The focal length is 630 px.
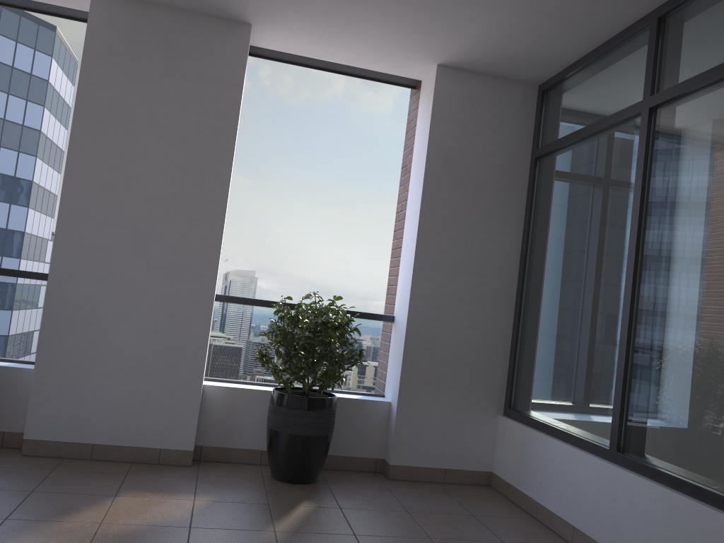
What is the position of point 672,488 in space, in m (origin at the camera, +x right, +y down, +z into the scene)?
(1.37, 0.96, 2.76)

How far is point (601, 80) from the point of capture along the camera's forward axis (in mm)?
3822

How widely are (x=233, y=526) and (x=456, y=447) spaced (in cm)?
183

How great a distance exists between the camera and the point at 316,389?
4.23m

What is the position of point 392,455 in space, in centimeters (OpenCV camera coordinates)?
(21, 125, 426)

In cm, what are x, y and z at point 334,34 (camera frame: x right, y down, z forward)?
(-18, -157, 415)

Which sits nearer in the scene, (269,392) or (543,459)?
(543,459)

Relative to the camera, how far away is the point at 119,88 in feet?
13.0

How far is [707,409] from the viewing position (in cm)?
267

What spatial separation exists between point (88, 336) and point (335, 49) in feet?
8.27

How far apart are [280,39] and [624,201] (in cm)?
252

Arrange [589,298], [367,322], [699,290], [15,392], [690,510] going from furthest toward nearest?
1. [367,322]
2. [15,392]
3. [589,298]
4. [699,290]
5. [690,510]

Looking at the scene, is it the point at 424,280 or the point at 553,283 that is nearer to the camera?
the point at 553,283

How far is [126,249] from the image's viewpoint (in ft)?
12.9

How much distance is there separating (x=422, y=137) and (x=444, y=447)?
7.24 ft

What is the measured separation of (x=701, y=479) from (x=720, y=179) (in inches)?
51.0

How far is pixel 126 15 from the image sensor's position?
3.99 m

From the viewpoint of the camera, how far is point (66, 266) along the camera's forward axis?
12.7ft

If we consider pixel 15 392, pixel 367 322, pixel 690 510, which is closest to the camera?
pixel 690 510

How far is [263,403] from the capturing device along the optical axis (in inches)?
167

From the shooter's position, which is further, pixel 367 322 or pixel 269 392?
pixel 367 322

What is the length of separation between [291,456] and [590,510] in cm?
172

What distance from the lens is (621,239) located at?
341 centimetres
